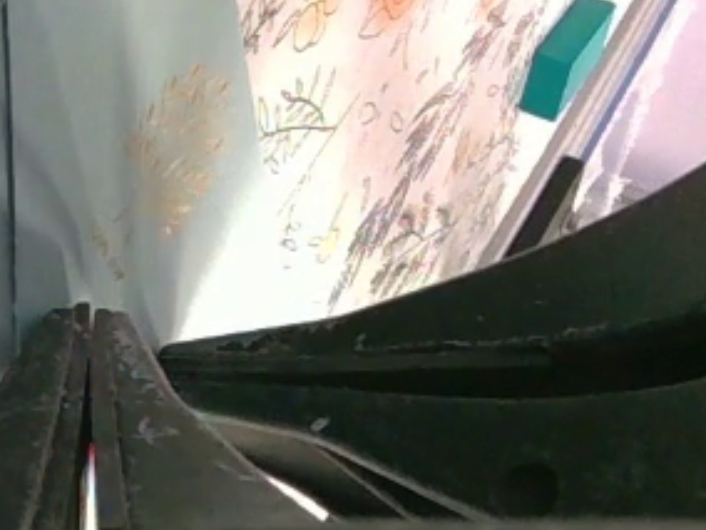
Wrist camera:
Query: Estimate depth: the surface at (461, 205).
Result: 380 millimeters
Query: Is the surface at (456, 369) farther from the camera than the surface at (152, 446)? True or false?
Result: true
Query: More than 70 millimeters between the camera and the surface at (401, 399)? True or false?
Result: true
